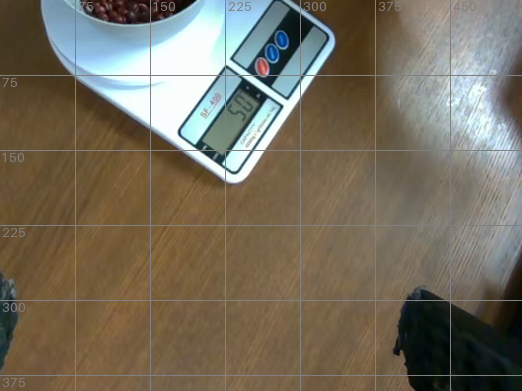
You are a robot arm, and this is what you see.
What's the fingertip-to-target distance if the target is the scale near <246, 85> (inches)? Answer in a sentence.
The fingertips are 9.8 in from the scale near <246, 85>.
